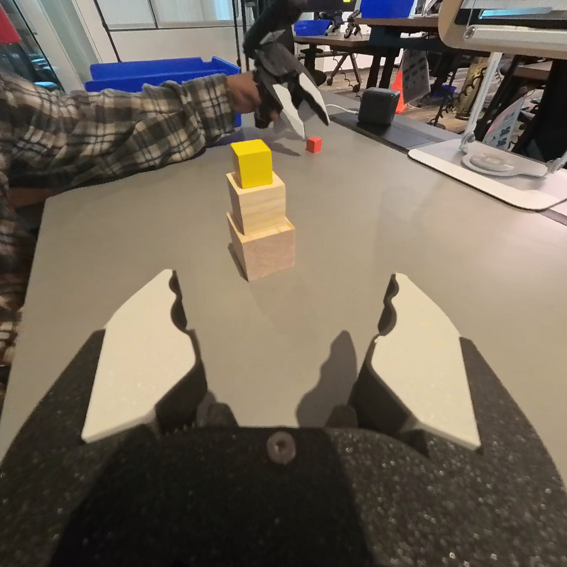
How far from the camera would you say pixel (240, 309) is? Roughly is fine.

22 centimeters.

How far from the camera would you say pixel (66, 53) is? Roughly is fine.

312 centimeters.

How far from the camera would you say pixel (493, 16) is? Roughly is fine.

30 centimeters.

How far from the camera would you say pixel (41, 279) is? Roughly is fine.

24 centimeters.

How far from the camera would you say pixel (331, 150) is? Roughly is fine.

46 centimeters.

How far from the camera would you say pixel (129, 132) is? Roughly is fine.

36 centimeters.

